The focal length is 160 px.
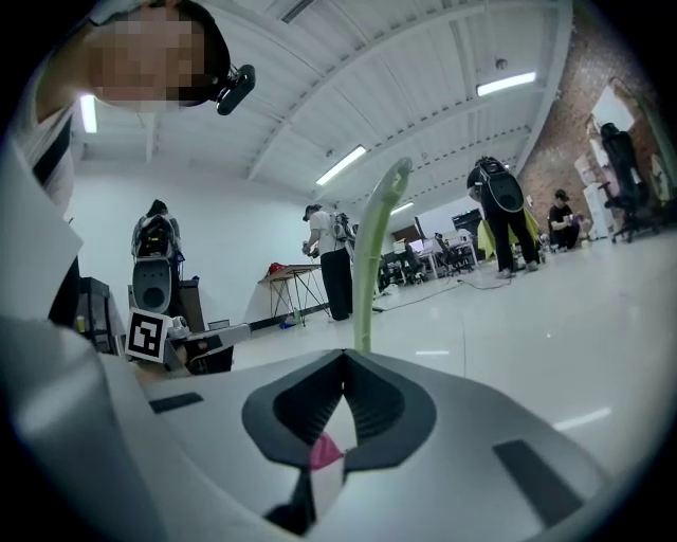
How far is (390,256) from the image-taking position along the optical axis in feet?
17.724

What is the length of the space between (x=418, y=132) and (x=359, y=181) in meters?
1.925

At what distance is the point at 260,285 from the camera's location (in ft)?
7.989

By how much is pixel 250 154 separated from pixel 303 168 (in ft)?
3.710

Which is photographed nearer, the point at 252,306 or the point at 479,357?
the point at 479,357

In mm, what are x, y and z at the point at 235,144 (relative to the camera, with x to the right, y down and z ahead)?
(-1782, -2090, 1924)

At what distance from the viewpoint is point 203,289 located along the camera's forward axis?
177.1 cm

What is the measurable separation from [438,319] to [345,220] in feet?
4.854

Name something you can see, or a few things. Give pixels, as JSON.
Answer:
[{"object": "brush handle", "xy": [370, 266]}]

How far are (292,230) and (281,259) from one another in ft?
2.490

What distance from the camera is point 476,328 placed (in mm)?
614

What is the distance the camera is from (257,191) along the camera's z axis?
2778mm

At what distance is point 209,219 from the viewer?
2007 mm

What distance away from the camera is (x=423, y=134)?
2.512m

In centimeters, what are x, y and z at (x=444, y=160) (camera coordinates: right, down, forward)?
(268.1, -291.1, 328.2)

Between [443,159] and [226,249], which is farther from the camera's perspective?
[443,159]

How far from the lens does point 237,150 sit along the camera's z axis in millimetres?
2061

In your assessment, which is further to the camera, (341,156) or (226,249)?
(341,156)
